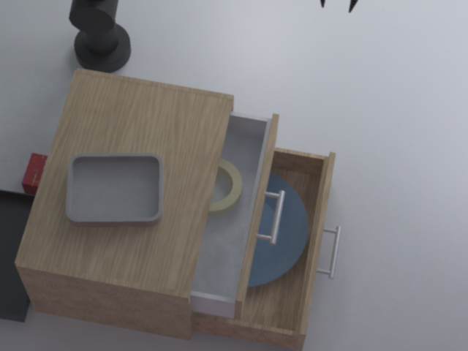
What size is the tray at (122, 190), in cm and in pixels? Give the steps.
Actual size: about 16.4 cm
Endpoints: (66, 190), (162, 190)
Size in the image = 162 - 66 = 96 px
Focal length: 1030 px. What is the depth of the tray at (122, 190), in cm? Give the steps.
Depth = focal length * actual size / size in the image = 1030 * 16.4 / 96 = 176.0 cm
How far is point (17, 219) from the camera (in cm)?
199.5
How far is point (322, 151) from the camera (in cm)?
208.3
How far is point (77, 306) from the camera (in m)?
1.84
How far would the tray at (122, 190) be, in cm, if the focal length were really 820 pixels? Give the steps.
Depth = focal length * actual size / size in the image = 820 * 16.4 / 96 = 140.1 cm
